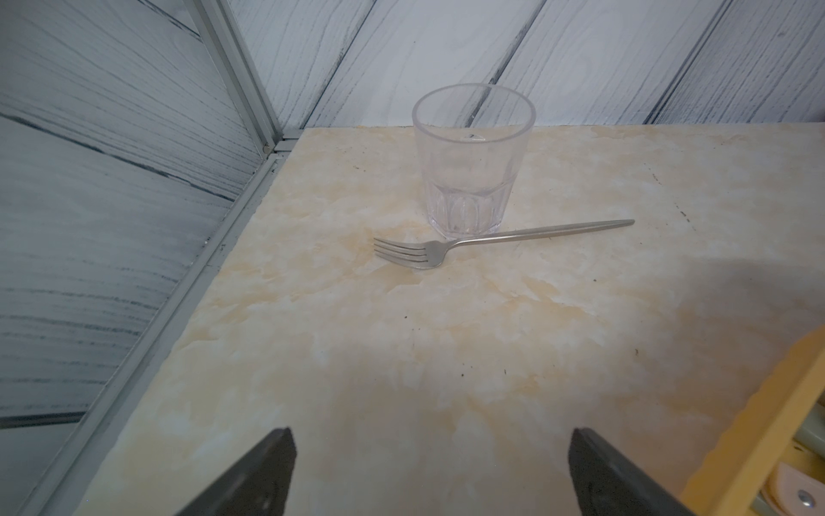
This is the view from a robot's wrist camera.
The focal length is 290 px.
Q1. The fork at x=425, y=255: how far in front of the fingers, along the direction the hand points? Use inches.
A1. about 5.8 in

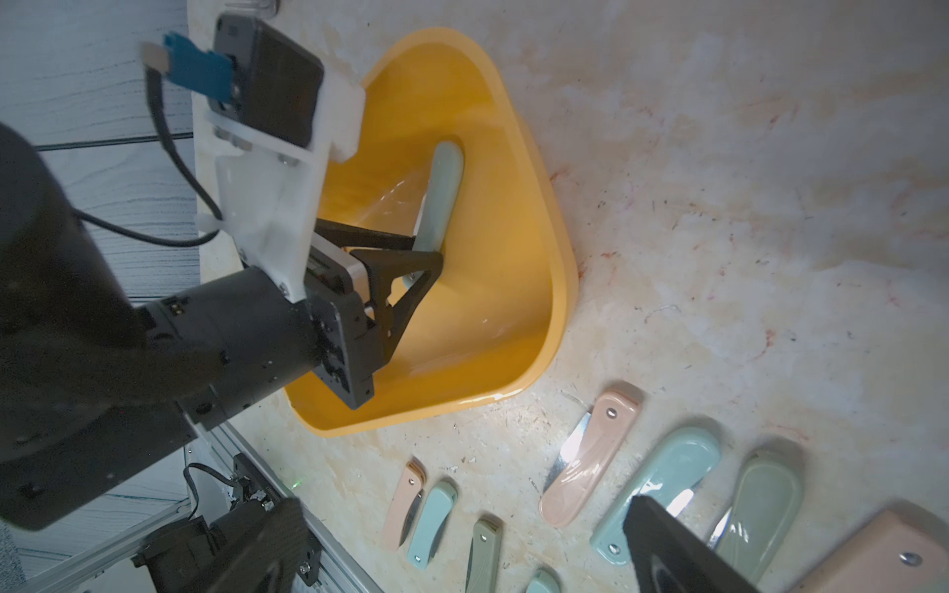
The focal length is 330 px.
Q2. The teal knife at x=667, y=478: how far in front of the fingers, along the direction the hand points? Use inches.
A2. about 2.3 in

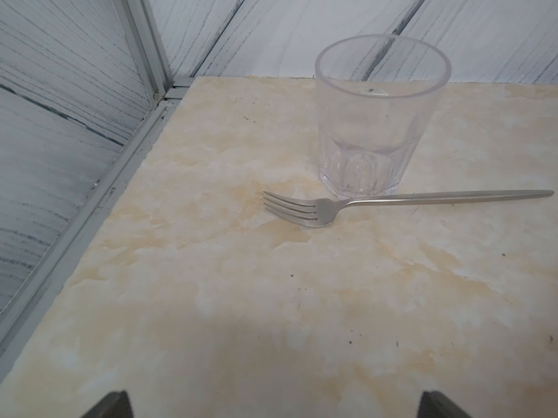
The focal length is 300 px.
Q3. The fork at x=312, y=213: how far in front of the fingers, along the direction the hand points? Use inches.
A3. about 5.9 in

